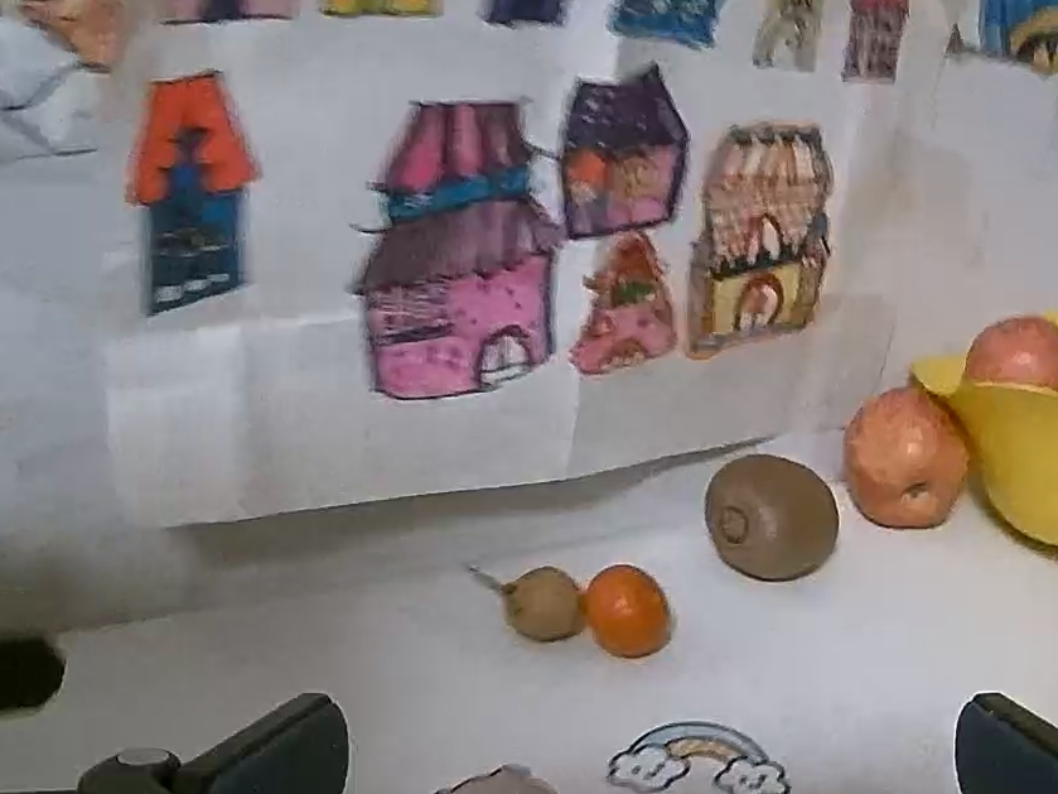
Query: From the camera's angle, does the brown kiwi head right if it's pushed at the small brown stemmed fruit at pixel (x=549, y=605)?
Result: no
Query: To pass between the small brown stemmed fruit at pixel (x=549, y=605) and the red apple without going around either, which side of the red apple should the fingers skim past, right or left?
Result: left
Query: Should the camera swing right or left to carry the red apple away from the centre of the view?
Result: left
